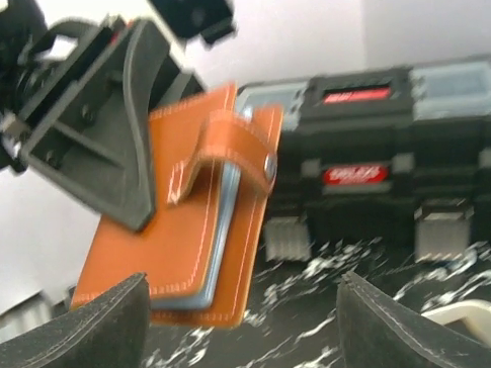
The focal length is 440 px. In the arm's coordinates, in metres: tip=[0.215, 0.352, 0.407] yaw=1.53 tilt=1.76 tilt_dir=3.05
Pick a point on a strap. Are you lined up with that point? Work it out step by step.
Strap: at (233, 143)
Where the gripper would land if lowered straight down: (249, 301)
Gap right in the picture ~ 0.006 m, ignoring height (the point only appears left of the landing spot because of the viewpoint)
Gap up in the picture ~ 0.035 m
Picture right, in the arm's axes = (cos(yaw), sin(yaw)) = (cos(1.53), sin(1.53)) = (0.041, 0.999)
Picture up, in the arm's axes = (-sin(yaw), cos(yaw)) = (-0.999, 0.041)
Move = gap right * picture right + gap up * picture up = 0.006 * (0.041, 0.999) + 0.035 * (-0.999, 0.041) = (-0.035, 0.007) m
New position = tip + move = (0.215, 0.352) + (-0.035, 0.007) = (0.180, 0.359) m
Distance to move = sqrt((-0.035)**2 + 0.007**2) = 0.036 m
Lined up (within 0.02 m)? 0.036 >= 0.02, so no
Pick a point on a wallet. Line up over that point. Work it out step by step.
Wallet: at (191, 251)
Where the gripper would land if lowered straight down: (249, 301)
Gap right in the picture ~ -0.018 m
Gap up in the picture ~ 0.014 m
Picture right, in the arm's axes = (cos(yaw), sin(yaw)) = (cos(1.53), sin(1.53)) = (0.041, 0.999)
Picture up, in the arm's axes = (-sin(yaw), cos(yaw)) = (-0.999, 0.041)
Move = gap right * picture right + gap up * picture up = -0.018 * (0.041, 0.999) + 0.014 * (-0.999, 0.041) = (-0.015, -0.017) m
New position = tip + move = (0.215, 0.352) + (-0.015, -0.017) = (0.200, 0.335) m
Distance to move = sqrt((-0.015)**2 + (-0.017)**2) = 0.023 m
Lined up before moving (within 0.02 m)? 0.023 >= 0.02, so no
